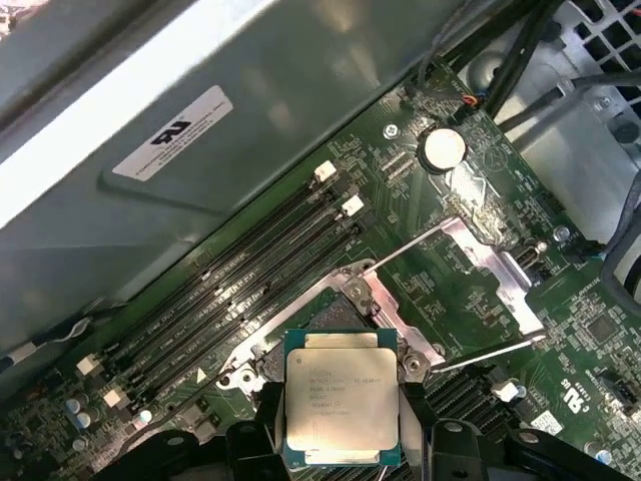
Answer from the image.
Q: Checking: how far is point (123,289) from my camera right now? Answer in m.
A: roughly 0.201 m
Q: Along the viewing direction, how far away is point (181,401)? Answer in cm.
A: roughly 20.6 cm
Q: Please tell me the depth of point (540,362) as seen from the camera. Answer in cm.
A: roughly 20.3 cm
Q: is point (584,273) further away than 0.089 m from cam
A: yes
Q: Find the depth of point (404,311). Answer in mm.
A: roughly 203 mm
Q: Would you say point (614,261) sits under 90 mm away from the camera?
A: no
